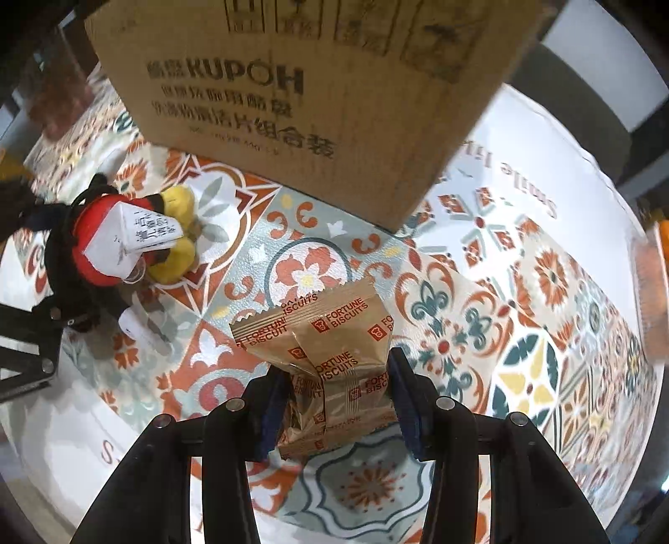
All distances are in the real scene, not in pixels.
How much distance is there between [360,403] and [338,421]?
1.1 cm

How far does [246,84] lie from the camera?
7.8 centimetres

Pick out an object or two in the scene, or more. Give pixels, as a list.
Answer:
- toy (104, 247)

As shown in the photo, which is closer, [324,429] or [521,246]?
[324,429]

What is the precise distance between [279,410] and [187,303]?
9.6cm

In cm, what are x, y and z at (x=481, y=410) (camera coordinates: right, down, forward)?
(9.7, 8.2, 14.0)

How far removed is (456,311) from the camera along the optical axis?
153mm

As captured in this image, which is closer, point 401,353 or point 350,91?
point 350,91

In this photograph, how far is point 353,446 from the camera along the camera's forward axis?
0.130 m

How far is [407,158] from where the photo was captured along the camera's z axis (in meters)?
0.092

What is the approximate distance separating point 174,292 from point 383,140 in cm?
14.4

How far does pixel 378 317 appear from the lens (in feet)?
0.363

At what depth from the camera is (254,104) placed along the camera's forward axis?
0.090 meters

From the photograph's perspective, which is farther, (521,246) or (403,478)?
(521,246)

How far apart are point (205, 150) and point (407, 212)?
14.3 centimetres

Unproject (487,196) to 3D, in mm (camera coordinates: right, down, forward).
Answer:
(123, -76, 178)

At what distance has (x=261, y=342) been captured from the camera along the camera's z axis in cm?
9.8

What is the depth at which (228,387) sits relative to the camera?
13.1 cm
